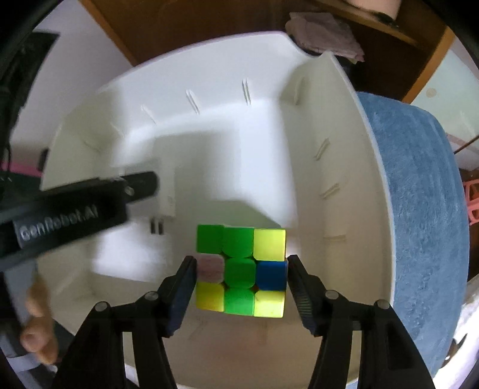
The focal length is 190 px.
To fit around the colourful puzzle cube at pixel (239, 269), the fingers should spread 1.8 cm.
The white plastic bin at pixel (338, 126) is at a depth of 10.0 cm.
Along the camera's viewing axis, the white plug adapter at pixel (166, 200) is 17.2 cm out.
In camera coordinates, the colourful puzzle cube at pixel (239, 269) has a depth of 9.9 cm.
